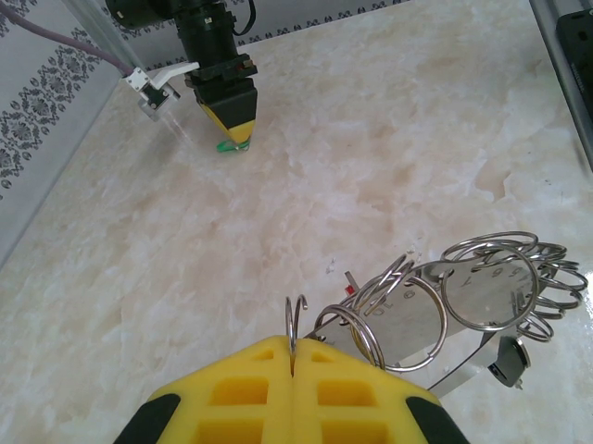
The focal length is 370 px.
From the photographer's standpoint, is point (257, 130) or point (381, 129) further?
point (257, 130)

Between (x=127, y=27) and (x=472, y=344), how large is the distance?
0.470 meters

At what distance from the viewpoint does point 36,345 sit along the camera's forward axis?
1.345 feet

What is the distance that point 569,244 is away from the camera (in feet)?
0.894

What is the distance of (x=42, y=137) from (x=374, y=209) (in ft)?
1.956

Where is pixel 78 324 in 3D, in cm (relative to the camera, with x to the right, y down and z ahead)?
(-23.8, 11.2, 40.6)

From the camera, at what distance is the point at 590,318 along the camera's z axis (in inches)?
9.55

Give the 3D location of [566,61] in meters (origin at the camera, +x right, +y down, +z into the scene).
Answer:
(0.283, -0.168, 0.370)

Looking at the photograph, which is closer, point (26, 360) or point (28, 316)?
point (26, 360)

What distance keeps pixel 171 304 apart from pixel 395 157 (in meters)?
0.276

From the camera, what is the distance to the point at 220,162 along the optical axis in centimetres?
47.7

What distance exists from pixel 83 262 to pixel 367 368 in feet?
1.566

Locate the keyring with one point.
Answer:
(486, 283)

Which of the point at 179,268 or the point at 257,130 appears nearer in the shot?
the point at 179,268

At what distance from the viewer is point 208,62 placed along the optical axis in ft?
1.265

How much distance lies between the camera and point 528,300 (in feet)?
0.422

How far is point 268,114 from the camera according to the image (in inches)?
19.63

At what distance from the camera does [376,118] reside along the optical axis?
1.377 feet
